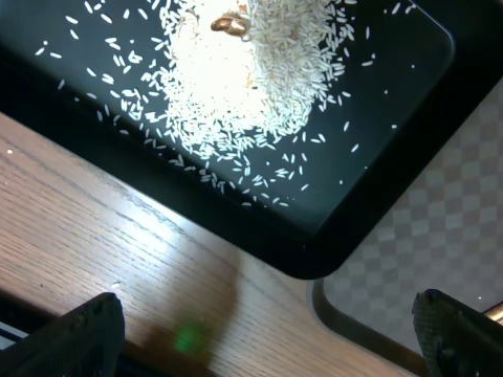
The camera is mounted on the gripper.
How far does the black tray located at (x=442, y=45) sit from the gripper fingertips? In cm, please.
19.7cm

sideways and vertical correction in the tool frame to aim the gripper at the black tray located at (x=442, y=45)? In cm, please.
right 10.8cm / up 6.0cm

